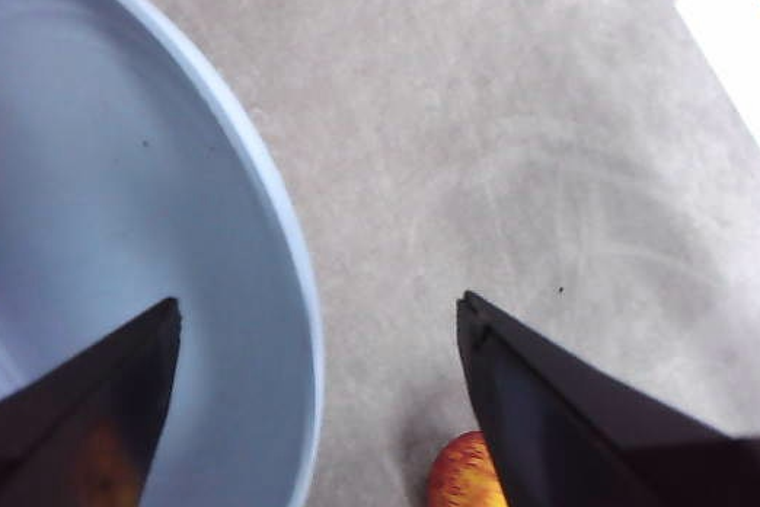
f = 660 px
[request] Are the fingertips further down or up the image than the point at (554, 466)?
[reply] Up.
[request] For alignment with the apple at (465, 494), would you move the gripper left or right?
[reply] Right.
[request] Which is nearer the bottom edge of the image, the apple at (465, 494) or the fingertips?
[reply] The apple at (465, 494).
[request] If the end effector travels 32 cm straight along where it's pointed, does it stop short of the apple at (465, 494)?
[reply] No.
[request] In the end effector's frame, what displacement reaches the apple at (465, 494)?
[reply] 7.2 cm right; 19.2 cm down; 15.2 cm forward.
